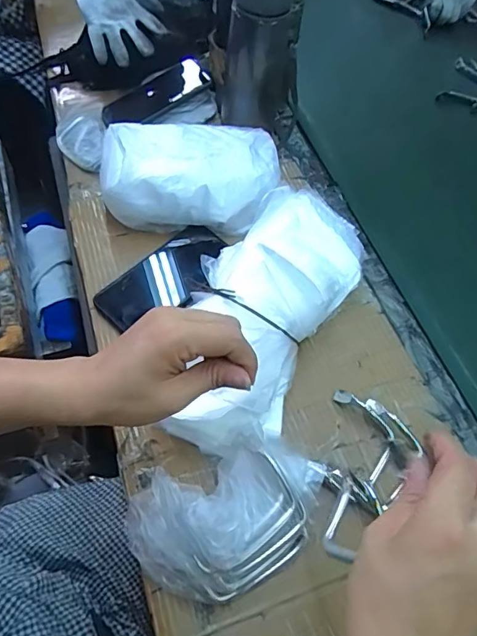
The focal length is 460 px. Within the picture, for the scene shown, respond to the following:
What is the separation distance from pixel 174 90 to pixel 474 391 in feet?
2.09

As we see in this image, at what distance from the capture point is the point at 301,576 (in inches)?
16.09

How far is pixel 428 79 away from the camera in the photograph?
0.79 m

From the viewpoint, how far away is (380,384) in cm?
50.3

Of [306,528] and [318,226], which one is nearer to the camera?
[306,528]

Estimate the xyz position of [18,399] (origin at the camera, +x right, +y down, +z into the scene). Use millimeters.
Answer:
(-144, 53, 310)

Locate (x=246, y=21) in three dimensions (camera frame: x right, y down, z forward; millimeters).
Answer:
(10, -343, 521)

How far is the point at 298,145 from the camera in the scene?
2.227ft

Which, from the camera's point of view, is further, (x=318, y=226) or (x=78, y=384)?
(x=318, y=226)

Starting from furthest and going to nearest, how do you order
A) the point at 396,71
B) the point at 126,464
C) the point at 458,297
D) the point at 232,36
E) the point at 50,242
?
1. the point at 50,242
2. the point at 396,71
3. the point at 458,297
4. the point at 232,36
5. the point at 126,464

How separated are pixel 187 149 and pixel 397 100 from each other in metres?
0.43

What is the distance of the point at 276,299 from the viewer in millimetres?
463

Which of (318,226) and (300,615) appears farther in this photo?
(318,226)

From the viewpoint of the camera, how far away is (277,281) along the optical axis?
47.0 cm

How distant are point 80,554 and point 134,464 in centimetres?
10.5

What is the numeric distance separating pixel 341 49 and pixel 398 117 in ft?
0.60

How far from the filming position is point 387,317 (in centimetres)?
54.1

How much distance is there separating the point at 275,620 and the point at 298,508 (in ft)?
0.29

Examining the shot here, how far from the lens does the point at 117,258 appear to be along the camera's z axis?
551 mm

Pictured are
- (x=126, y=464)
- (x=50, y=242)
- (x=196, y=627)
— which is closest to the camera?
(x=196, y=627)

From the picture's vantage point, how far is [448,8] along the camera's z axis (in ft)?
2.75

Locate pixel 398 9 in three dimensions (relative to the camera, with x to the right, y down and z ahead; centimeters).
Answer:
(31.9, -61.4, 88.9)

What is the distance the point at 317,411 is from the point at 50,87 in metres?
0.63
